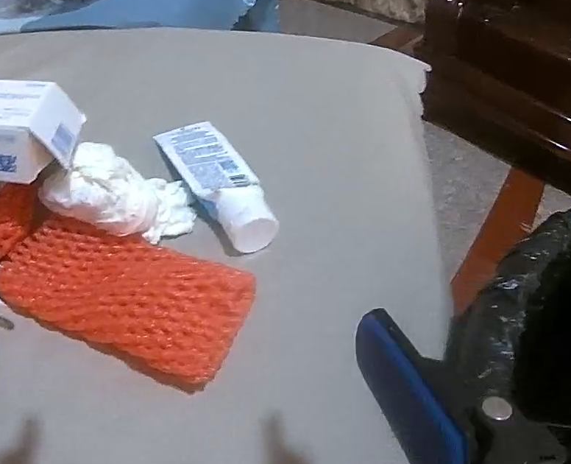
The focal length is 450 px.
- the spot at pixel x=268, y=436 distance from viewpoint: 18.0 centimetres.
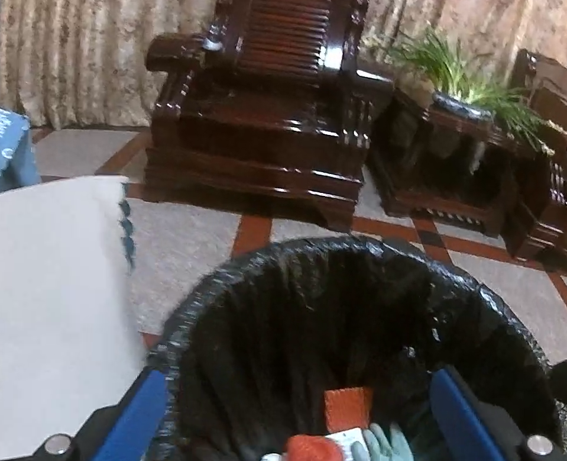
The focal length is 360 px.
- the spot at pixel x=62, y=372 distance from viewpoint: 21.7 centimetres.
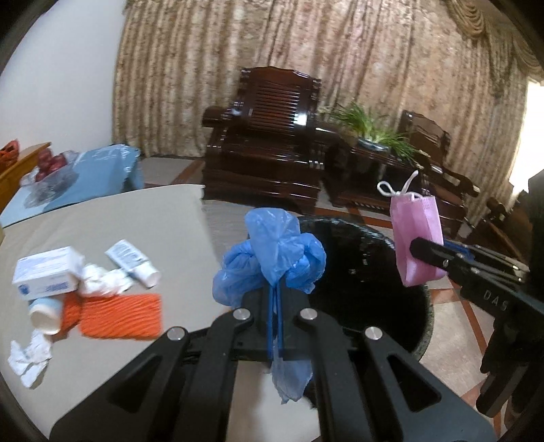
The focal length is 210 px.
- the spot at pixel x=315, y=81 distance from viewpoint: 146.5 centimetres.
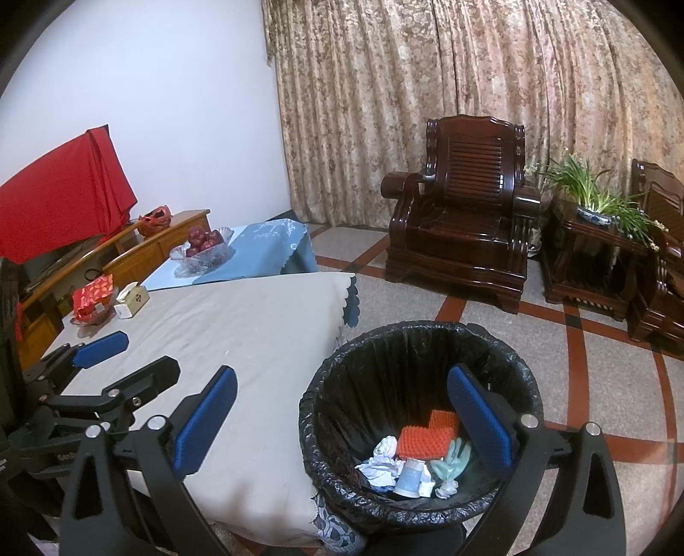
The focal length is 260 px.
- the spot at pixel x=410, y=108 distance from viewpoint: 161.9 centimetres.
